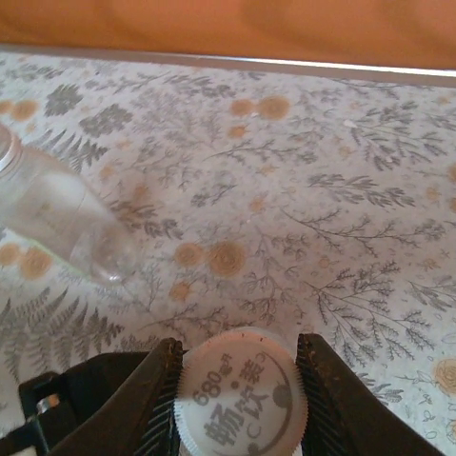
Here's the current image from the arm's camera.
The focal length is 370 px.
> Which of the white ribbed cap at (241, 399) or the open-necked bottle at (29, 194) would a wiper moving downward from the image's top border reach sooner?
the open-necked bottle
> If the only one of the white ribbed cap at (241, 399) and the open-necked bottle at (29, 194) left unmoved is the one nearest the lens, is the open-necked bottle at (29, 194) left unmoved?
no
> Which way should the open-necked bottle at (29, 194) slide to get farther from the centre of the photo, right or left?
left
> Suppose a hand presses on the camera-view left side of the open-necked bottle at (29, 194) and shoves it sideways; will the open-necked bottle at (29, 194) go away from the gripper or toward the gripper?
toward the gripper
